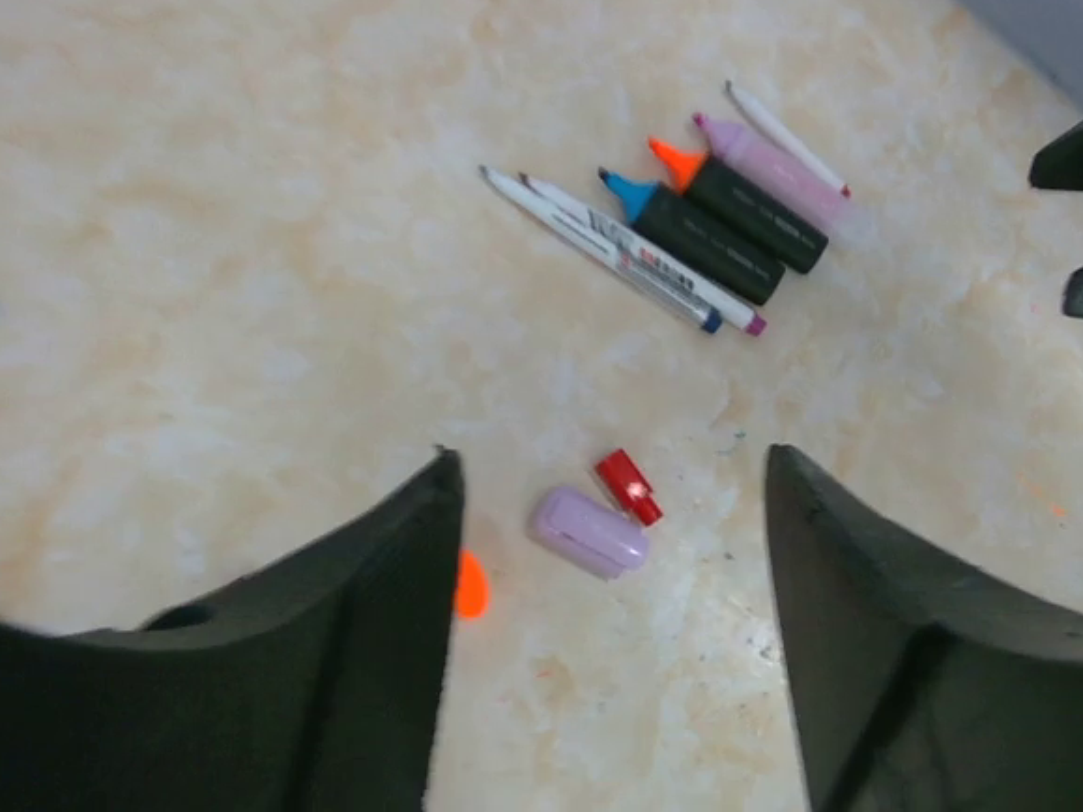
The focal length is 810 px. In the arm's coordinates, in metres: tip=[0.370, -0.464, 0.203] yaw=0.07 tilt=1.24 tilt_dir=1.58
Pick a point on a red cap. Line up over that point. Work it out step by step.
Red cap: at (621, 476)
Where the gripper would land: (529, 576)
Gap right in the image ≈ 0.035 m
Gap up in the image ≈ 0.041 m
Image right, in the arm's axes = (cos(yaw), sin(yaw)) = (cos(0.07), sin(0.07)) = (0.998, 0.070)
Image up, in the arm's axes = (-sin(yaw), cos(yaw)) = (-0.070, 0.998)
Move = gap right × image right + gap up × image up = 0.035 × (0.998, 0.070) + 0.041 × (-0.070, 0.998) = (0.032, 0.043) m
New position = tip + move = (0.370, -0.464) + (0.032, 0.043) = (0.402, -0.421) m
Distance to move = √(0.032² + 0.043²) = 0.054 m
Lined up to begin with (within 0.02 m)? 0.054 ≥ 0.02, so no
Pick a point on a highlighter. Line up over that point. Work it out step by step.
Highlighter: at (709, 184)
Where the gripper would land: (529, 576)
Gap right in the image ≈ 0.075 m
Gap up in the image ≈ 0.181 m
Image right, in the arm's axes = (cos(yaw), sin(yaw)) = (cos(0.07), sin(0.07)) = (0.998, 0.070)
Image up, in the arm's axes = (-sin(yaw), cos(yaw)) = (-0.070, 0.998)
Move = gap right × image right + gap up × image up = 0.075 × (0.998, 0.070) + 0.181 × (-0.070, 0.998) = (0.062, 0.186) m
New position = tip + move = (0.370, -0.464) + (0.062, 0.186) = (0.432, -0.278) m
Distance to move = √(0.062² + 0.186²) = 0.196 m
Lined up to begin with (within 0.02 m)? 0.196 ≥ 0.02, so no
